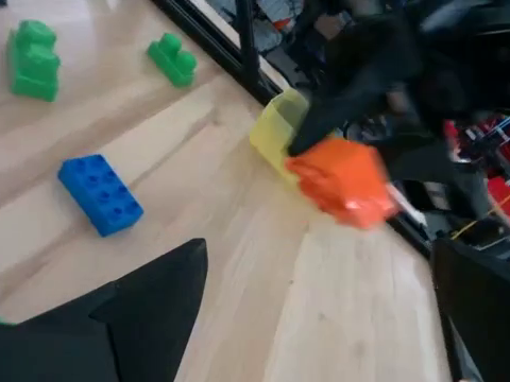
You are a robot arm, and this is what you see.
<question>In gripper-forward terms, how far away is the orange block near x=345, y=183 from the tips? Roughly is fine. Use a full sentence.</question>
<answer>The approach depth from the fingertips to the orange block near x=345, y=183 is about 4 cm.</answer>
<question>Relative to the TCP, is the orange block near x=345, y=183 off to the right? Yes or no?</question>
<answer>Yes.</answer>
